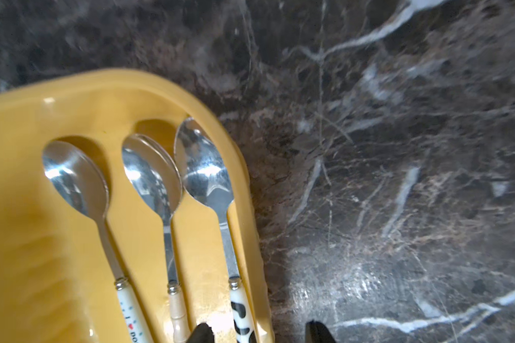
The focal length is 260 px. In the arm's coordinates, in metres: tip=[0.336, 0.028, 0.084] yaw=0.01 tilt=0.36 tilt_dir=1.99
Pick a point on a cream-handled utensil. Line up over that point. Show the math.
Cream-handled utensil: pixel (75, 176)
Going straight down, the gripper lands at: (275, 252)
Error right in the image ~ -0.121 m
Error up in the image ~ 0.045 m
Image right, in the arm's axes = (cos(yaw), sin(yaw)) = (cos(0.01), sin(0.01)) = (1.000, 0.010)
Image up, in the arm's axes = (-sin(yaw), cos(yaw)) = (-0.010, 1.000)
Move = error right * image right + error up * image up = -0.121 * (1.000, 0.010) + 0.045 * (-0.010, 1.000) = (-0.121, 0.044) m
Target = tip + move = (0.336, 0.028) + (-0.121, 0.044) = (0.215, 0.072) m
Distance to move = sqrt((-0.121)**2 + 0.044**2) = 0.129 m
Already lined up (within 0.02 m)? 0.129 >= 0.02, so no
